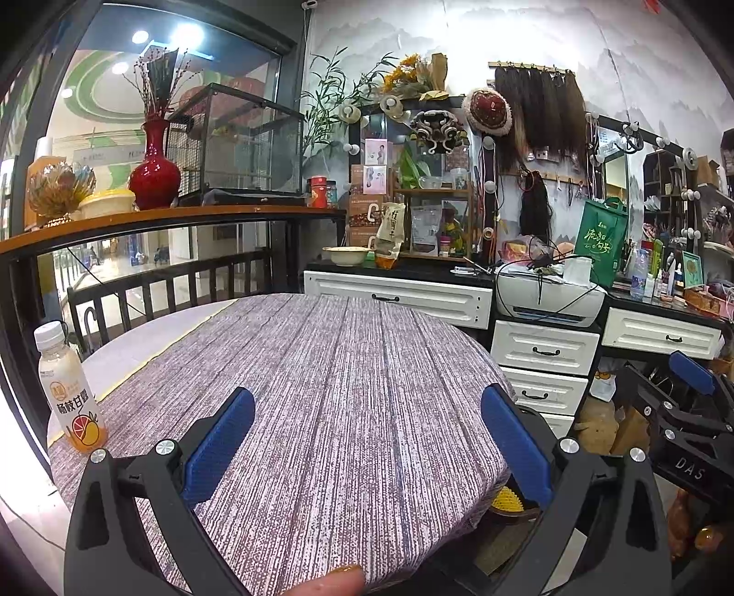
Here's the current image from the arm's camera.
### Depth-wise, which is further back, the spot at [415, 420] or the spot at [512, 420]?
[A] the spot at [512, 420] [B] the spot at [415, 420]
B

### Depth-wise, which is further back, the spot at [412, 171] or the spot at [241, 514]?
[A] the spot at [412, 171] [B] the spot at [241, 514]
A

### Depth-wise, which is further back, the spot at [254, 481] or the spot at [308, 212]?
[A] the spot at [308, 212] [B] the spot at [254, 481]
A

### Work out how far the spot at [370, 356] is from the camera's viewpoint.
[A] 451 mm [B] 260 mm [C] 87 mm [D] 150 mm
A

